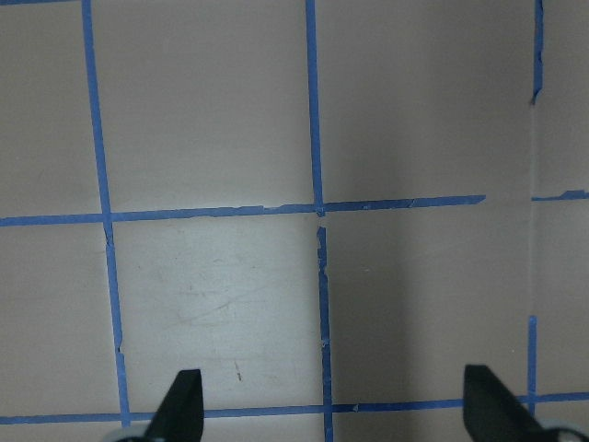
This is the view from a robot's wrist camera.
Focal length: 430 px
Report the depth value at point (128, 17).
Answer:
Estimated at 45.2 cm.
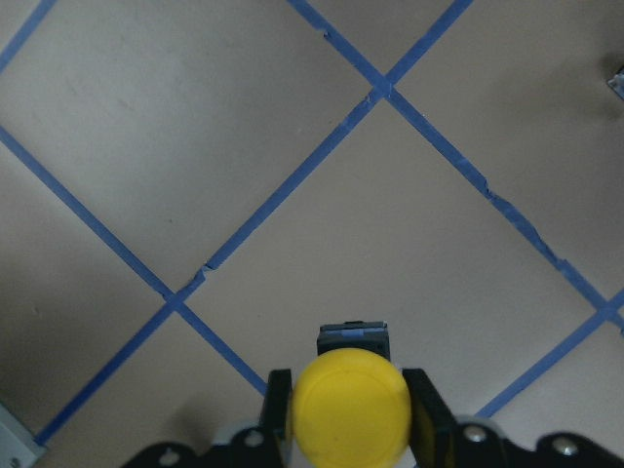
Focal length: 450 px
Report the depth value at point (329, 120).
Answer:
Estimated at 34.3 cm.
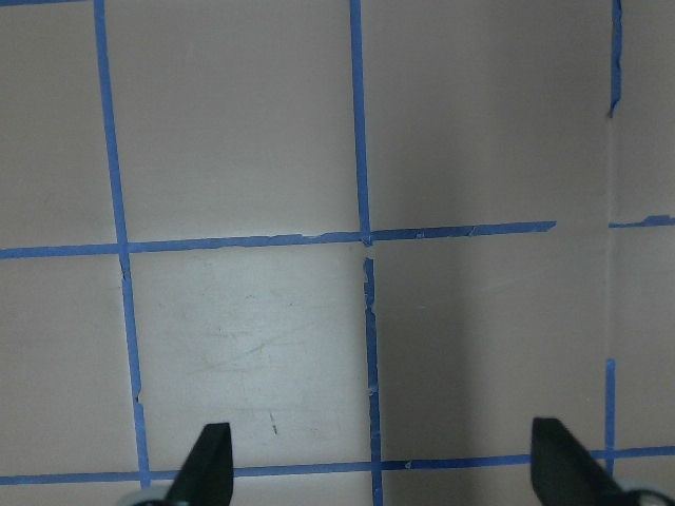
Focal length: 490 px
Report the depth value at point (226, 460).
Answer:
Estimated at 13.9 cm.
